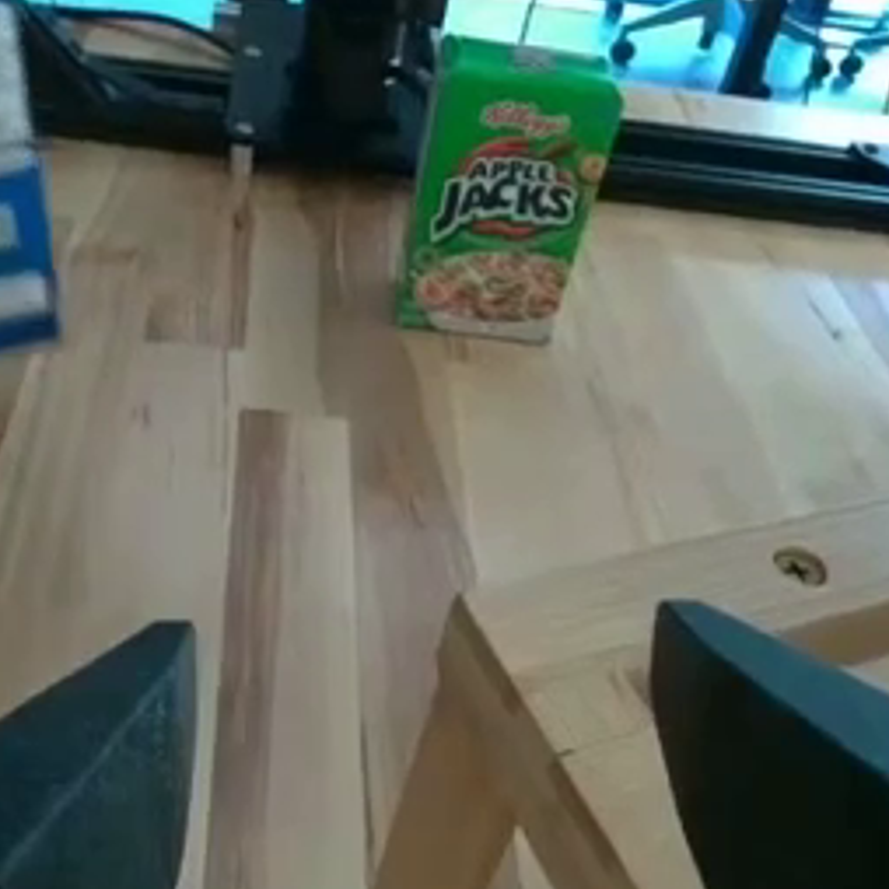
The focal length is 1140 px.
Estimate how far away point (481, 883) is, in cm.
18.7
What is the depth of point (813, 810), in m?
0.076
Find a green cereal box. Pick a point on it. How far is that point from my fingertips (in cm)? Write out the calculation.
Where the fingertips would meet: pixel (437, 646), depth ≈ 10.9 cm
Green cereal box: pixel (526, 103), depth ≈ 45.2 cm
Forward = object depth - fingertip depth = 45.2 - 10.9 = 34.3 cm
Right of the fingertips ≈ 6.9 cm
Down from the fingertips ≈ -15.8 cm
Distance = √(forward² + right² + down²) = √(34.3² + 6.9² + (-15.8)²) = 38.4 cm
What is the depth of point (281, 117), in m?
0.623
